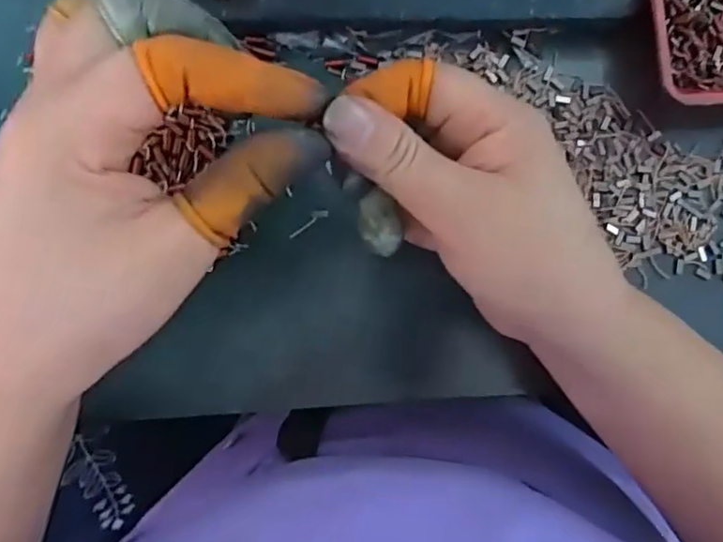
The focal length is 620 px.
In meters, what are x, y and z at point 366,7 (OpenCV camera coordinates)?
(0.003, -0.124, 0.286)

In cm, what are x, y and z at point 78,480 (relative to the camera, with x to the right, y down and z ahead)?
(-15.7, 11.7, 39.6)

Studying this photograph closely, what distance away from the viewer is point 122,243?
19.0cm

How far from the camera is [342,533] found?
0.251 metres

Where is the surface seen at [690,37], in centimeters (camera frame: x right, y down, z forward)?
(16.7, -11.9, 28.5)

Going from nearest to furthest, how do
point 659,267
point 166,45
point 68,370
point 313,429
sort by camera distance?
1. point 166,45
2. point 68,370
3. point 659,267
4. point 313,429

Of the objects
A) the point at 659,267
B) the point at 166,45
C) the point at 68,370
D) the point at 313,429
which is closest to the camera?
the point at 166,45

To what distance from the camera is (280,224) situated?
0.301 meters

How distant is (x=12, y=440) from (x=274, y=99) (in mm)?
133

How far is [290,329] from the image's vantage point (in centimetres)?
30.4

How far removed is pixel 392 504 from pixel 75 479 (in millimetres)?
220

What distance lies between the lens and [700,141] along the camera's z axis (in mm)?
296

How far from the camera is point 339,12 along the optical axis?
288 mm

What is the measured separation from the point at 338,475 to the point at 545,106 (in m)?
0.201

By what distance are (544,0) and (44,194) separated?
0.225 m

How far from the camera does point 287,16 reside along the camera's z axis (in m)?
0.291

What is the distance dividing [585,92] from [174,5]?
201 mm

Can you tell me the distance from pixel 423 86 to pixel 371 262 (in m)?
0.112

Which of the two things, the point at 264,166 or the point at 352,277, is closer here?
the point at 264,166

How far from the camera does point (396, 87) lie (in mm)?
208

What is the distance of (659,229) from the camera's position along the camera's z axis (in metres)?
0.293

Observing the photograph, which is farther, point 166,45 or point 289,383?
point 289,383
